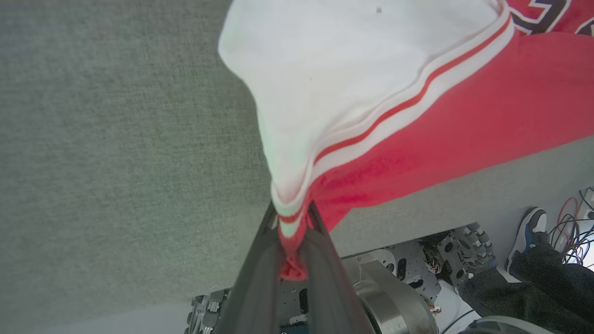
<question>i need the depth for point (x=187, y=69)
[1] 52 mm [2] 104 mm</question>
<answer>[2]</answer>
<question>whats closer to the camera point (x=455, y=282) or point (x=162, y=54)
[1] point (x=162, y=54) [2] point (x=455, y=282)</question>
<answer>[1]</answer>
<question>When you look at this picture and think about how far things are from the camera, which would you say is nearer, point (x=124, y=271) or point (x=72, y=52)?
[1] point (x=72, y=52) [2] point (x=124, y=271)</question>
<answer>[1]</answer>
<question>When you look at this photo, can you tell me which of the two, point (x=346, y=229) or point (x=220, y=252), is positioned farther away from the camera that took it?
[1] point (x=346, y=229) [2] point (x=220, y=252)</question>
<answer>[1]</answer>
